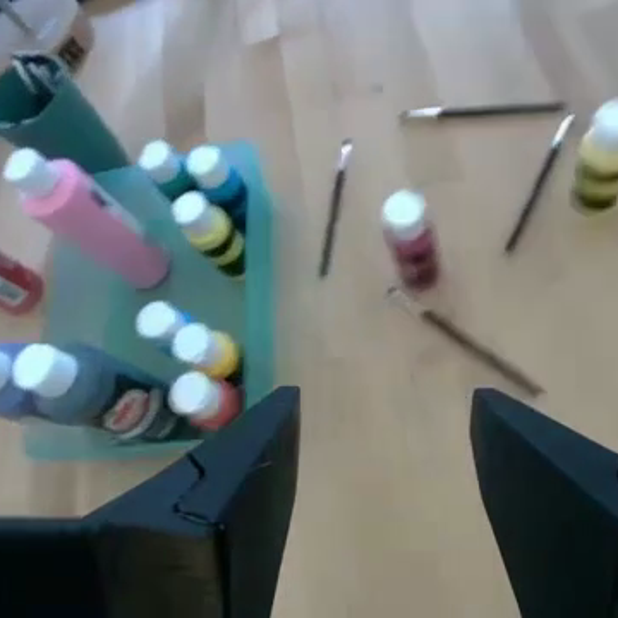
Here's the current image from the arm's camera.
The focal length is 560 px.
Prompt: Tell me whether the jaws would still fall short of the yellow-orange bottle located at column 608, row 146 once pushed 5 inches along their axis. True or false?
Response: true

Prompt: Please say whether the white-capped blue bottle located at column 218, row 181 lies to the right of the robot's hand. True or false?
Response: false

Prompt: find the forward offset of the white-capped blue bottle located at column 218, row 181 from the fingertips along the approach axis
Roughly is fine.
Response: 14 inches

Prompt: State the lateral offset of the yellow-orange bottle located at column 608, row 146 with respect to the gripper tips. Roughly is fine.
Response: 7 inches to the right

